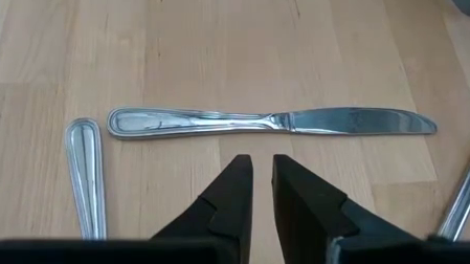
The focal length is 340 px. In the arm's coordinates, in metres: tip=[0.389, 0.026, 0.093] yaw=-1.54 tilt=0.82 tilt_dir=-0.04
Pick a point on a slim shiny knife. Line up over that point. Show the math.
Slim shiny knife: at (134, 123)
Where the gripper would land: (234, 222)
Offset right in the image ~ -0.062 m
Offset up in the image ~ 0.056 m
Image right, in the arm's axes = (cos(yaw), sin(yaw)) = (cos(-1.54), sin(-1.54)) = (0.031, -1.000)
Image up, in the arm's axes = (-sin(yaw), cos(yaw)) = (1.000, 0.031)
Move = offset right * image right + offset up * image up = -0.062 * (0.031, -1.000) + 0.056 * (1.000, 0.031) = (0.054, 0.064) m
Goal = tip + move = (0.389, 0.026) + (0.054, 0.064) = (0.443, 0.090) m
Length of the move = sqrt(0.054**2 + 0.064**2) = 0.084 m
Already lined up (within 0.02 m)? 0.084 >= 0.02, so no
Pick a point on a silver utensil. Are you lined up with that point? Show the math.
Silver utensil: at (83, 133)
Where the gripper would land: (234, 222)
Offset right in the image ~ -0.092 m
Offset up in the image ~ 0.048 m
Image right, in the arm's axes = (cos(yaw), sin(yaw)) = (cos(-1.54), sin(-1.54)) = (0.031, -1.000)
Image up, in the arm's axes = (-sin(yaw), cos(yaw)) = (1.000, 0.031)
Move = offset right * image right + offset up * image up = -0.092 * (0.031, -1.000) + 0.048 * (1.000, 0.031) = (0.045, 0.093) m
Goal = tip + move = (0.389, 0.026) + (0.045, 0.093) = (0.434, 0.119) m
Length of the move = sqrt(0.045**2 + 0.093**2) = 0.103 m
Lined up (within 0.02 m)? 0.103 >= 0.02, so no
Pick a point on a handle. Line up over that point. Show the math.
Handle: at (451, 227)
Where the gripper would land: (234, 222)
Offset right in the image ~ 0.132 m
Offset up in the image ~ -0.001 m
Image right, in the arm's axes = (cos(yaw), sin(yaw)) = (cos(-1.54), sin(-1.54)) = (0.031, -1.000)
Image up, in the arm's axes = (-sin(yaw), cos(yaw)) = (1.000, 0.031)
Move = offset right * image right + offset up * image up = 0.132 * (0.031, -1.000) + (-0.001) * (1.000, 0.031) = (0.003, -0.132) m
Goal = tip + move = (0.389, 0.026) + (0.003, -0.132) = (0.392, -0.106) m
Length of the move = sqrt(0.003**2 + (-0.132)**2) = 0.132 m
Already lined up (within 0.02 m)? 0.132 >= 0.02, so no
